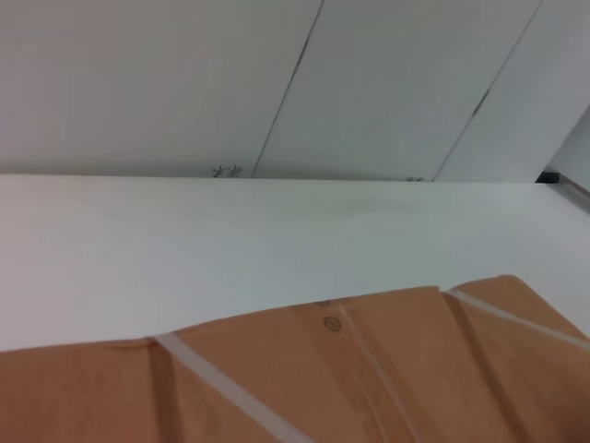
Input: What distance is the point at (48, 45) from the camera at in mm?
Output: 534
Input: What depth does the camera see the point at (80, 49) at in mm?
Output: 551
